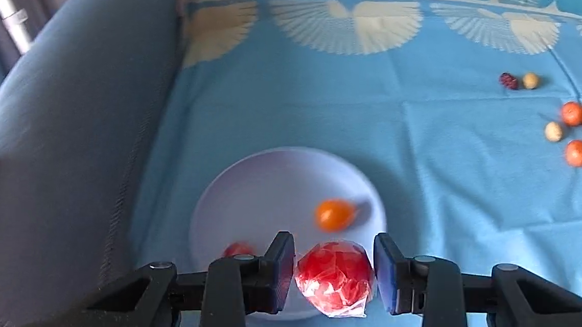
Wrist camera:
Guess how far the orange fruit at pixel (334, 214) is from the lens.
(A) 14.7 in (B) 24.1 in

A

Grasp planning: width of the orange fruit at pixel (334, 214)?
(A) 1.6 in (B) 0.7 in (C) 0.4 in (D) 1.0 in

A

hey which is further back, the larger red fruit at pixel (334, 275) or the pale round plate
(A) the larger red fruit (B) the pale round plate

B

